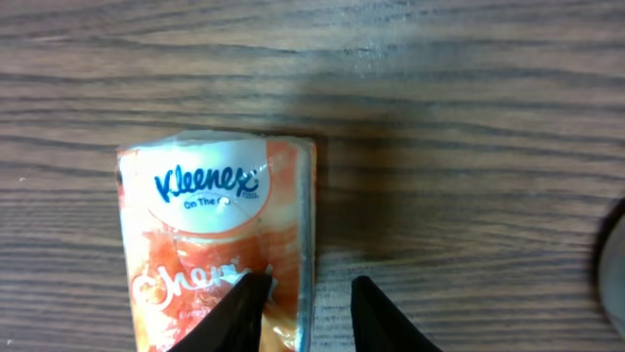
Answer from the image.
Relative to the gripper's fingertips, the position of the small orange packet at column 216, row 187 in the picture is higher.
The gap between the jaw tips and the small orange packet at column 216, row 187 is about 41 millimeters.
